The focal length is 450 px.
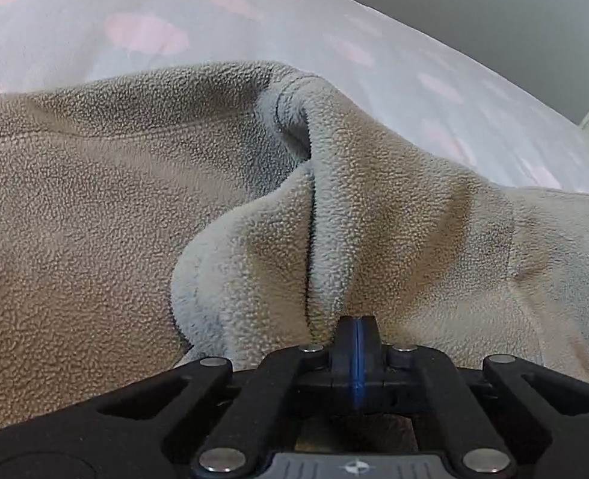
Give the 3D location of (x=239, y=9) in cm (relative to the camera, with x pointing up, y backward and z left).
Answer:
(23.8, -42.7, 6.3)

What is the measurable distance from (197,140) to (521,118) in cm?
62.8

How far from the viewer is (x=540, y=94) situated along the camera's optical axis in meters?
1.800

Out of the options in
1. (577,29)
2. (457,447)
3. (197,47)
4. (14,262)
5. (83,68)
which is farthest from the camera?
(577,29)

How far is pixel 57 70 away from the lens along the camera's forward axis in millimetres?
224

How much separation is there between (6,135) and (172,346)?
104 mm

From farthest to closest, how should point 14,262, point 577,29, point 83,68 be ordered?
point 577,29 > point 83,68 > point 14,262

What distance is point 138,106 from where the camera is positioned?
7.14 inches

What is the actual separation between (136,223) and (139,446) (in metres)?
0.099

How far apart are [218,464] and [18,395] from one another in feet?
0.210

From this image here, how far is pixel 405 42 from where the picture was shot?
646 millimetres

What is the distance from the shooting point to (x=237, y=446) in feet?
0.227

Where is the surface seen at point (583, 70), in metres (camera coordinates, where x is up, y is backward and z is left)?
(0.809, -1.710, -1.344)

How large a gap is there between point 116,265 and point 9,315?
42 millimetres

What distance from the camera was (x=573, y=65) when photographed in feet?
5.540

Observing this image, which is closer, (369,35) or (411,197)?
(411,197)

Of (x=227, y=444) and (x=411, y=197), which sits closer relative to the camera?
(x=227, y=444)

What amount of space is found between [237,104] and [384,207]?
0.081 metres

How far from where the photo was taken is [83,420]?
72 mm

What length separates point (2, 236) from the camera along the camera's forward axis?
0.119 meters

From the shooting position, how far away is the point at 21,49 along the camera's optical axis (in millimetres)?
222

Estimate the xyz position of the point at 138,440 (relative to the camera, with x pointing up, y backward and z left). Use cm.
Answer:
(-3.4, -6.8, 2.7)

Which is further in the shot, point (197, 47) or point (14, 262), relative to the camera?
point (197, 47)
